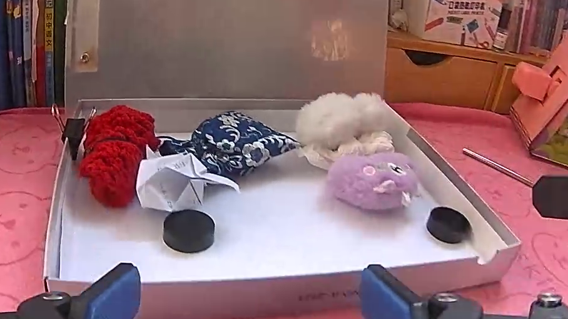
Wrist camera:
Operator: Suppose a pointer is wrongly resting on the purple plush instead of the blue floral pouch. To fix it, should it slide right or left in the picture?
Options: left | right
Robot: left
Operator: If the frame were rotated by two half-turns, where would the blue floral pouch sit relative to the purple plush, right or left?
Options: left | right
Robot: left
